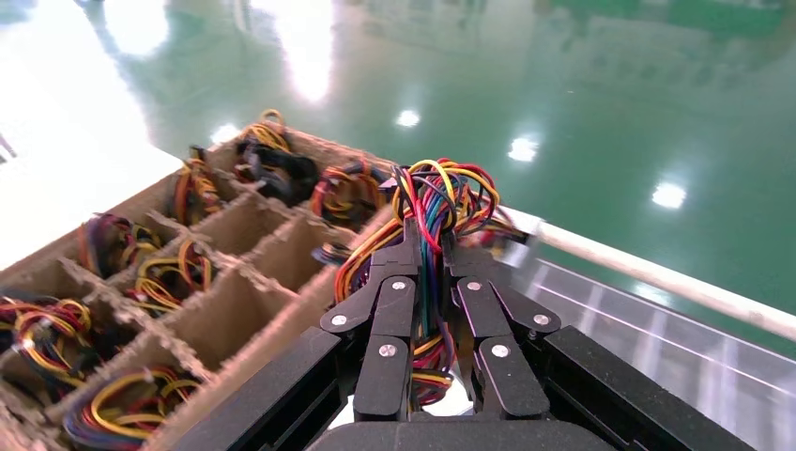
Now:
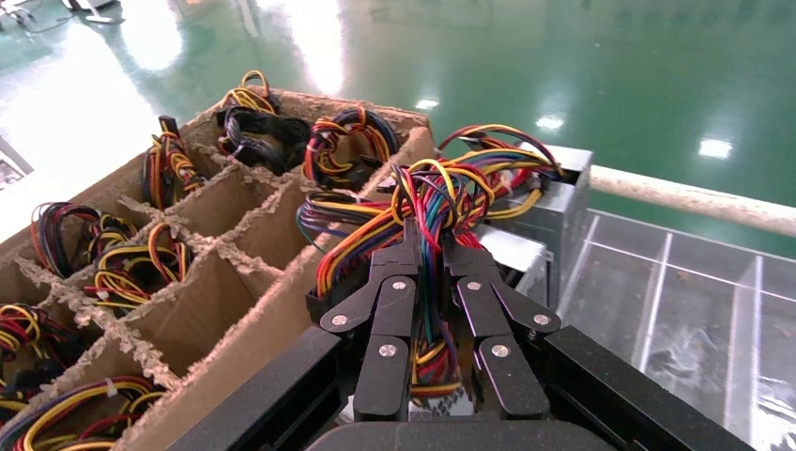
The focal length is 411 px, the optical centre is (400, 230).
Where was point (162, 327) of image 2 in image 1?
[190, 329]
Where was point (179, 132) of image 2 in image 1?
[205, 158]
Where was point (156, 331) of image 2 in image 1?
[184, 331]
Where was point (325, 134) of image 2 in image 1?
[334, 181]
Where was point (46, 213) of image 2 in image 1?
[94, 223]
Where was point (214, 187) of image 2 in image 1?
[233, 211]
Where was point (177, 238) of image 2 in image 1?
[202, 253]
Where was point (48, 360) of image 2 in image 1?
[89, 348]
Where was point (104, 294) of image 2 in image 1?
[143, 297]
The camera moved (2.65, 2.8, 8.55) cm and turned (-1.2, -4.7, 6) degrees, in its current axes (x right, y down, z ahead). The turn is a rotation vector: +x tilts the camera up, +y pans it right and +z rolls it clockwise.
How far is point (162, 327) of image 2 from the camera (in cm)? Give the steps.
In image 1: (190, 329)
Lens distortion: small
With the camera's turn undone = (190, 329) rotated by (1.2, 4.7, -6) degrees = (242, 335)
Disparity in x = 242 - 162 = 80 px
Pixels from centre = 242 - 400 = -158 px
Depth = (focal length * move right - pixels from centre * move ahead) / disparity = (411 * 2.65 - (-158) * 8.55) / 80 = (1089.15 - (-1350.9)) / 80 = 2440.05 / 80 = 30.5 cm
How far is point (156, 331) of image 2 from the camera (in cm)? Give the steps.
In image 1: (184, 331)
Lens distortion: small
With the camera's turn undone = (184, 331) rotated by (1.2, 4.7, -6) degrees = (237, 338)
Disparity in x = 237 - 156 = 81 px
Pixels from centre = 237 - 400 = -163 px
Depth = (focal length * move right - pixels from centre * move ahead) / disparity = (411 * 2.65 - (-163) * 8.55) / 81 = (1089.15 - (-1393.65)) / 81 = 2482.8 / 81 = 30.7 cm
